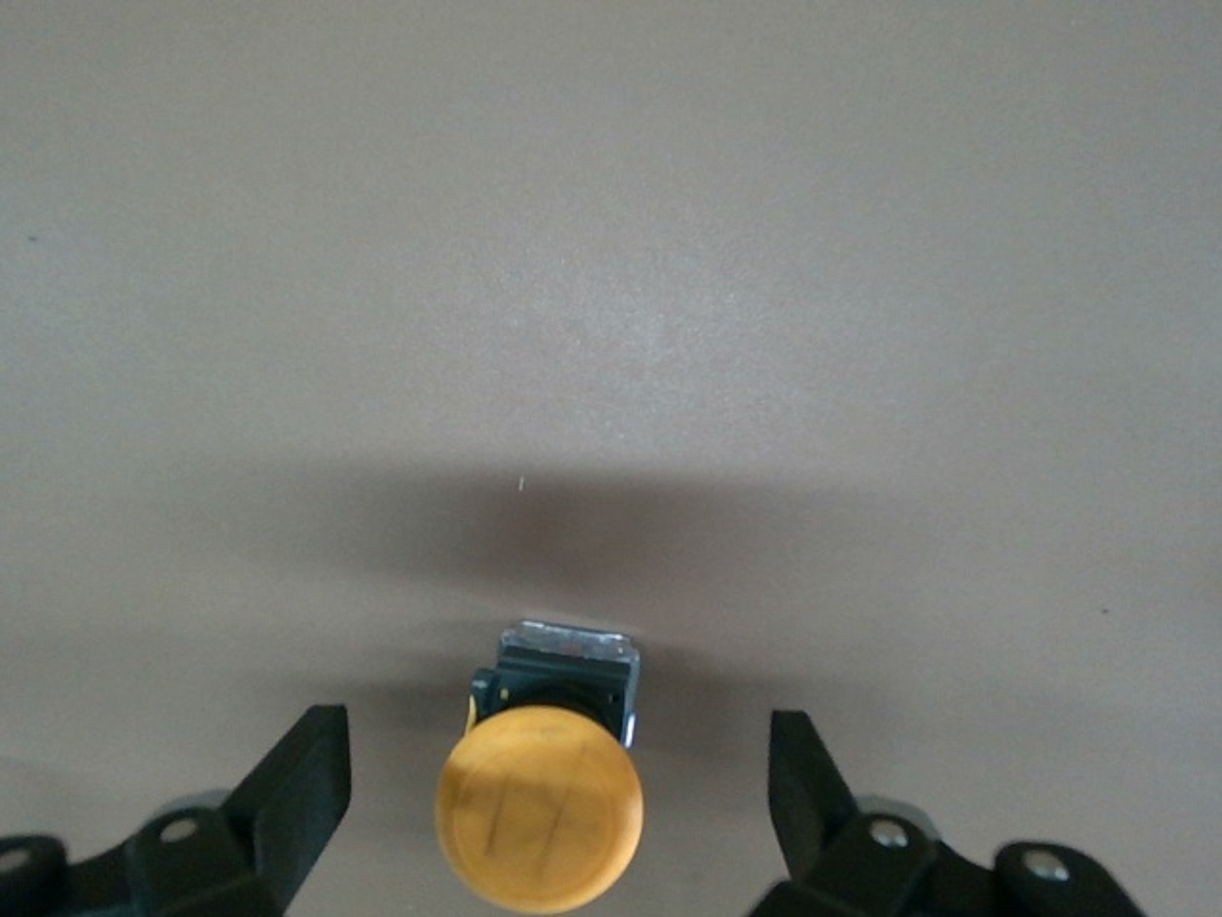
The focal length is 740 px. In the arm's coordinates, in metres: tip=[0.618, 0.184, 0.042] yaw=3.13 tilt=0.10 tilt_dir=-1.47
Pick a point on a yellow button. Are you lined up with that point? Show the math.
Yellow button: pixel (539, 805)
Where the gripper would land: (567, 730)
Offset right in the image ≈ -0.003 m
Offset up in the image ≈ -0.001 m
Image right, in the arm's axes = (cos(yaw), sin(yaw)) = (cos(3.13), sin(3.13)) = (-1.000, 0.012)
Image up, in the arm's axes = (-sin(yaw), cos(yaw)) = (-0.012, -1.000)
Move = offset right × image right + offset up × image up = -0.003 × (-1.000, 0.012) + (-0.001) × (-0.012, -1.000) = (0.003, 0.001) m
New position = tip + move = (0.618, 0.184) + (0.003, 0.001) = (0.621, 0.185) m
Distance to move = √(0.003² + 0.001²) = 0.003 m
Lined up (within 0.02 m)? 0.003 < 0.02, so yes
